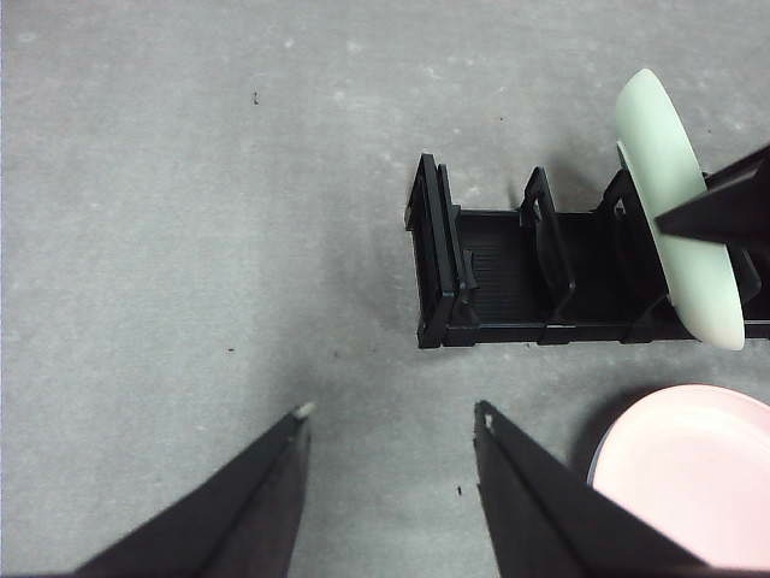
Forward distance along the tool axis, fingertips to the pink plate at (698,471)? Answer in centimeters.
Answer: 21 cm in the pointing direction.
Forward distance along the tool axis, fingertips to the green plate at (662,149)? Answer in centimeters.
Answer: 21 cm in the pointing direction.
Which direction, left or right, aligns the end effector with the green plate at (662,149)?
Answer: Should be right.
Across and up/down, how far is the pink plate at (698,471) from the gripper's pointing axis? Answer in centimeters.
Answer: Go 21 cm to the right and 18 cm down.
